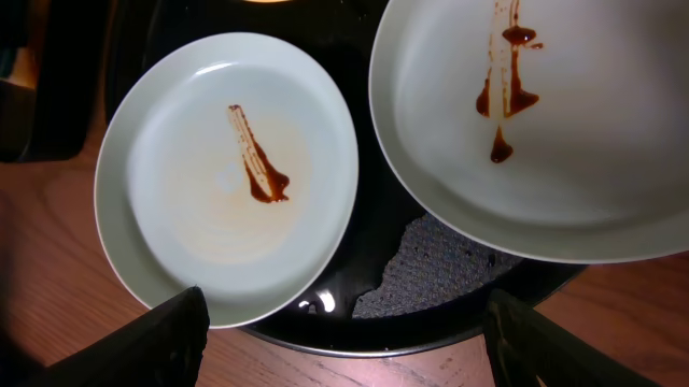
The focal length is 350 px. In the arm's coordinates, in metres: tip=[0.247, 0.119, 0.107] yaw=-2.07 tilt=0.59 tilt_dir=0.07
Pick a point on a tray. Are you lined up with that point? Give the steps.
Tray: at (431, 313)
Spot straight below the gripper: (408, 263)
Error right in the image ≈ 0.012 m
Error up in the image ≈ -0.026 m
Image right, in the arm's axes = (cos(yaw), sin(yaw)) = (cos(-2.07), sin(-2.07)) = (-0.479, -0.878)
Image up, in the arm's axes = (-sin(yaw), cos(yaw)) = (0.878, -0.479)
Move = error right * image right + error up * image up = 0.012 * (-0.479, -0.878) + (-0.026) * (0.878, -0.479) = (-0.029, 0.002) m
Goal = tip + move = (0.247, 0.119) + (-0.029, 0.002) = (0.218, 0.121) m
Distance to move = sqrt((-0.029)^2 + 0.002^2) = 0.029 m
Lined up (within 0.02 m)? 0.029 >= 0.02, so no
